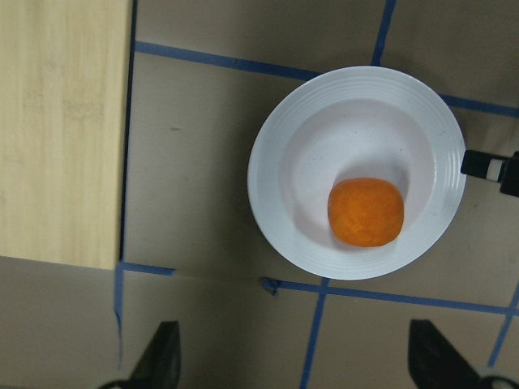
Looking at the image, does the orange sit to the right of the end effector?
yep
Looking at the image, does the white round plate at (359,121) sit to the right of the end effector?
yep
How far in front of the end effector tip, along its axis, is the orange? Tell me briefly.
About 20.7 centimetres, forward only.
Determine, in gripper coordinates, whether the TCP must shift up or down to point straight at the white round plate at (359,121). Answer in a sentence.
It's up in the gripper's frame.
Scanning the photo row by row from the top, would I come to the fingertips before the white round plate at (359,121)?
Nope.
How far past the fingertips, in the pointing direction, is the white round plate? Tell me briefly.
The white round plate: 23.6 centimetres.
